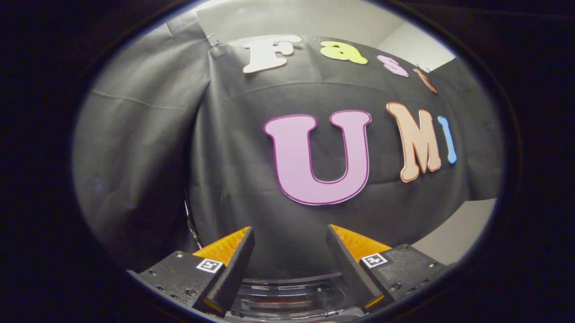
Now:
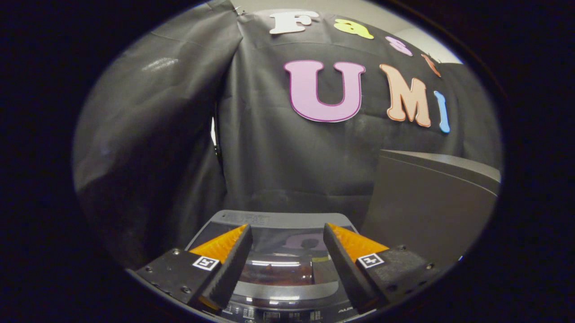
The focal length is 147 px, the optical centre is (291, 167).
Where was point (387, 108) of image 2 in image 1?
[400, 169]
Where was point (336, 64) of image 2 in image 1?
[333, 117]
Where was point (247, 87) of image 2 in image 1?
[220, 162]
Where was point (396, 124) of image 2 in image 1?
[409, 183]
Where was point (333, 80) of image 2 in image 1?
[329, 140]
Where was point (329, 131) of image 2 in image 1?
[330, 213]
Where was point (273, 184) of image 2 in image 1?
[271, 271]
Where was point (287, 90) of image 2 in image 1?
[272, 165]
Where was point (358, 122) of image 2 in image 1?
[364, 195]
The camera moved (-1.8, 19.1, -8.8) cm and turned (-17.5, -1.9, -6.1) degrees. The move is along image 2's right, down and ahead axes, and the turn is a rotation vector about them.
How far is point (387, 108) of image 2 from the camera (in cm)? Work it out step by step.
Match in image 1: (400, 169)
Lens distortion: too large to triangulate
Depth ≈ 44.2 cm
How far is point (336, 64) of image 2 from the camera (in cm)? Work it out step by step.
Match in image 1: (333, 117)
Lens distortion: too large to triangulate
Depth ≈ 40.3 cm
